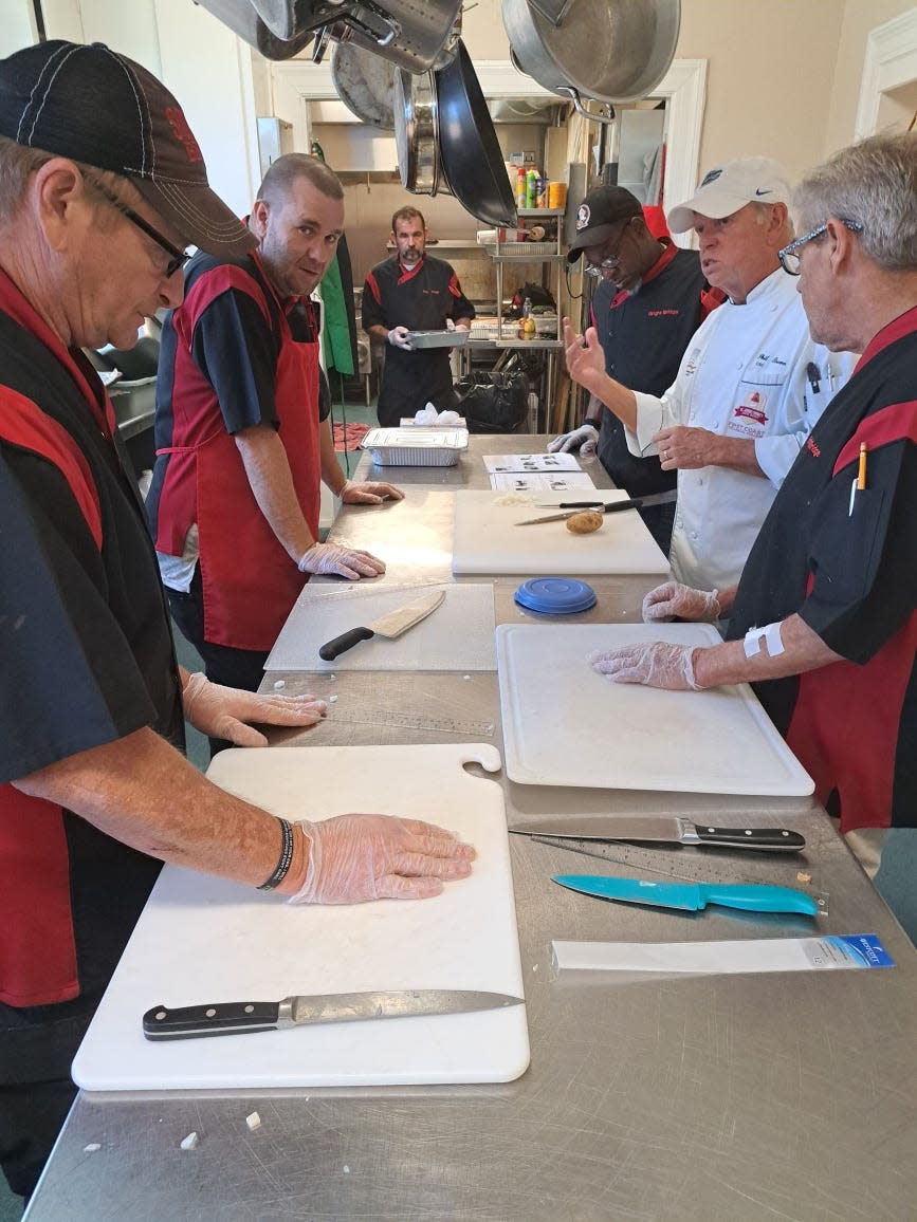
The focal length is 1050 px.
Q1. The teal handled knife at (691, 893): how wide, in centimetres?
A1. 2.5cm

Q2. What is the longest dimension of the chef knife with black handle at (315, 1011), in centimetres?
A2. 30.8cm

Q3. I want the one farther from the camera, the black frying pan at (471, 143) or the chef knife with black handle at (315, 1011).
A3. the black frying pan

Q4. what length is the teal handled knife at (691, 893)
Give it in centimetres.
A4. 24.6cm

